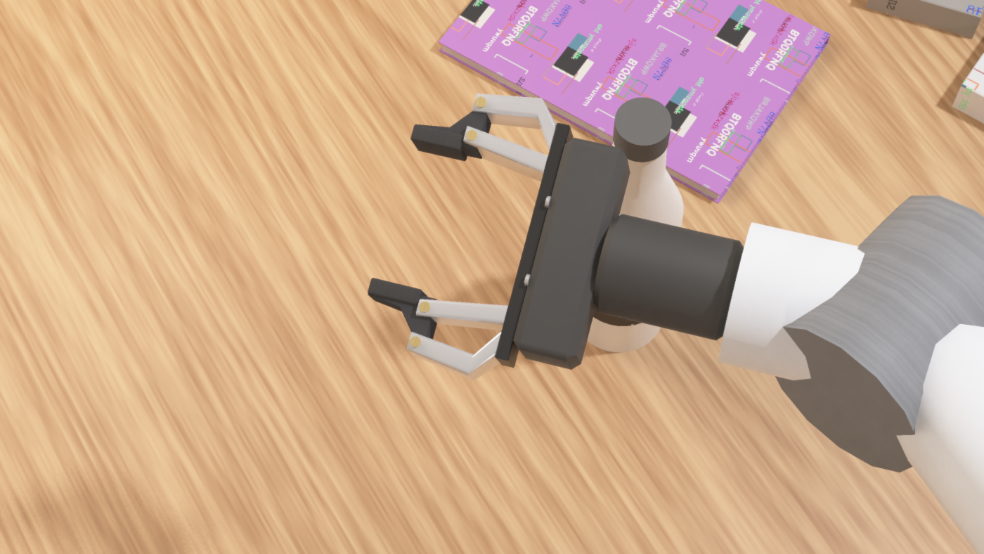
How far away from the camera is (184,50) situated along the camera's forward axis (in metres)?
1.151

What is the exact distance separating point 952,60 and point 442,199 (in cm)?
37.6

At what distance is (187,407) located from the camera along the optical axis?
1027 mm

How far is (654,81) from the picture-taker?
1120 mm

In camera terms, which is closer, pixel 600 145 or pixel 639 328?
pixel 600 145

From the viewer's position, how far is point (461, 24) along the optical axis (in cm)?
114.3

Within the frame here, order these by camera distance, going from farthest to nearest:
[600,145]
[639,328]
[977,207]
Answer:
[977,207] → [639,328] → [600,145]

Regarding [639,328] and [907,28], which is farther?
[907,28]

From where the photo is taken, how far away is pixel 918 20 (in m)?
1.150

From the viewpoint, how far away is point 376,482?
1.002 m

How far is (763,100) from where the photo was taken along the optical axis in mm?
1112

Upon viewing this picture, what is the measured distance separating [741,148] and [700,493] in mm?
245

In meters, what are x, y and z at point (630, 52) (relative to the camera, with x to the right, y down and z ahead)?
(0.098, -0.158, 1.131)

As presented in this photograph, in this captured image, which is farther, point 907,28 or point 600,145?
point 907,28

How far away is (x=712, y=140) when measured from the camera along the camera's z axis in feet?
3.600

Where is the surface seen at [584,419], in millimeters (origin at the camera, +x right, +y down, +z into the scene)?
(59, 90, 1020)

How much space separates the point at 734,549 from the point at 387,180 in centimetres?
34.1

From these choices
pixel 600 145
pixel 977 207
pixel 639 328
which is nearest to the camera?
pixel 600 145

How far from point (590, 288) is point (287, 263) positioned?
17.75 inches

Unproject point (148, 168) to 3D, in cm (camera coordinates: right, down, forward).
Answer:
(-23.6, -7.5, 110.7)

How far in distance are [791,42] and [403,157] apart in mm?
285

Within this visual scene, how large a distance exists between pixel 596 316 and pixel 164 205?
0.310 meters

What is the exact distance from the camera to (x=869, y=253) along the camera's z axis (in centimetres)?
63.9
